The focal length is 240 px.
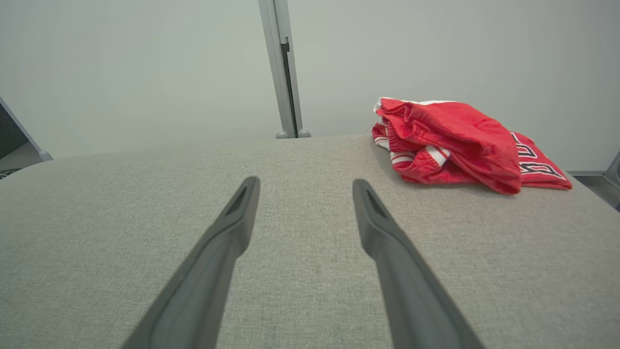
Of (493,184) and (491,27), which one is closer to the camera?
(493,184)

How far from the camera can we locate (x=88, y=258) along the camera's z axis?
24.5 cm

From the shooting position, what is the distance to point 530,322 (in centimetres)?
16.4

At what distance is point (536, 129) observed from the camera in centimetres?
65.3

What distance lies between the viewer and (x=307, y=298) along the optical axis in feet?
0.631

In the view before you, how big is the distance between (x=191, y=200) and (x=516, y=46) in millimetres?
773

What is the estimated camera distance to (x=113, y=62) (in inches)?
25.95

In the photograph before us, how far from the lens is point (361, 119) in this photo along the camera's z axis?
70.0cm

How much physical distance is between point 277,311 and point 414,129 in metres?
0.220

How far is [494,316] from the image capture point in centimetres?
17.0

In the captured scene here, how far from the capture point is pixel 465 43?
1.835 feet

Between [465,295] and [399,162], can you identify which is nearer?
[465,295]

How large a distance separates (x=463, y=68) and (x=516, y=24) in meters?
0.135

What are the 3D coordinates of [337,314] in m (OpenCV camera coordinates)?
(0.022, 0.112, 0.181)

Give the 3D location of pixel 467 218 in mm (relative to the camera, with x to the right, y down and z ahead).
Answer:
(166, 50, 243)

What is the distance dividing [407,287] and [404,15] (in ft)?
2.122

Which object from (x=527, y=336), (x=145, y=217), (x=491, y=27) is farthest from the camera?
(x=491, y=27)

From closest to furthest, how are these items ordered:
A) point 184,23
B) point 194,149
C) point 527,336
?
point 527,336
point 194,149
point 184,23

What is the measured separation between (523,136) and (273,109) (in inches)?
22.46

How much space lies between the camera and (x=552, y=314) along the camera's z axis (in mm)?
167

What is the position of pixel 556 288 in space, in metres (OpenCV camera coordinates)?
(0.202, 0.096, 0.181)

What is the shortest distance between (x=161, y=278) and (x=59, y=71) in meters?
0.878

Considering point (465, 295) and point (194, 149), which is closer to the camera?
point (465, 295)
